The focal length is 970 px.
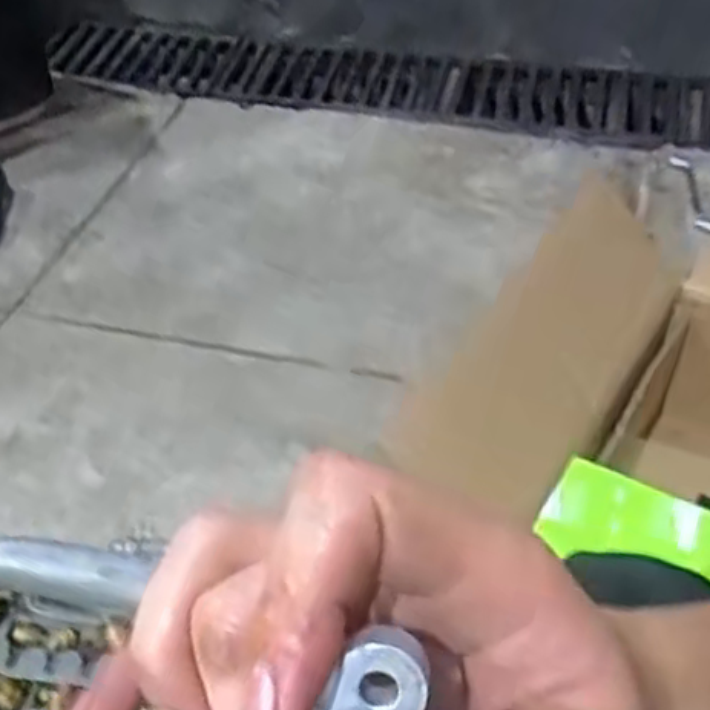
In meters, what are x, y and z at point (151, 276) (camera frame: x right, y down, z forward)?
(-0.283, -0.108, 1.345)

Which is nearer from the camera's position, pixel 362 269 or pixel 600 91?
pixel 362 269

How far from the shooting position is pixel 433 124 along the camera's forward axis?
1727 millimetres

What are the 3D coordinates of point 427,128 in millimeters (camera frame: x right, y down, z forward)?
(123, -389, 1712)

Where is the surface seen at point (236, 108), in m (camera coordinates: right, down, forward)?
(-0.212, -0.440, 1.759)

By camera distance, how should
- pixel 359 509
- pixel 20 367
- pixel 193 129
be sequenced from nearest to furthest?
pixel 359 509 < pixel 20 367 < pixel 193 129

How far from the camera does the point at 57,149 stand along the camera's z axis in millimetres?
1678

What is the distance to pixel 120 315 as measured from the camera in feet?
4.188

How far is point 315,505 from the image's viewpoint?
160 millimetres

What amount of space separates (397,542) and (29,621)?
2.599 ft

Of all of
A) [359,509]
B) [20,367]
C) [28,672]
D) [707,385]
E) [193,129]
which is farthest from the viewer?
[193,129]

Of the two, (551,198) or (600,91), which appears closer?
(551,198)

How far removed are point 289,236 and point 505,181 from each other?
36.4cm

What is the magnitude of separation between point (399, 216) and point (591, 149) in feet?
1.245

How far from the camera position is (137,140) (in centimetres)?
172.9

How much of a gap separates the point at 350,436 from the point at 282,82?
3.284 ft

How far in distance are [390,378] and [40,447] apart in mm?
423

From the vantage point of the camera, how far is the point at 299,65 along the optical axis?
6.201ft

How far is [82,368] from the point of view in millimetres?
1196

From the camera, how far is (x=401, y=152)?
5.399ft

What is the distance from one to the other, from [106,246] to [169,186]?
190 millimetres

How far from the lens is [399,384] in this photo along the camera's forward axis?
1180 millimetres

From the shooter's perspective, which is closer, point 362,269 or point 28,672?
point 28,672
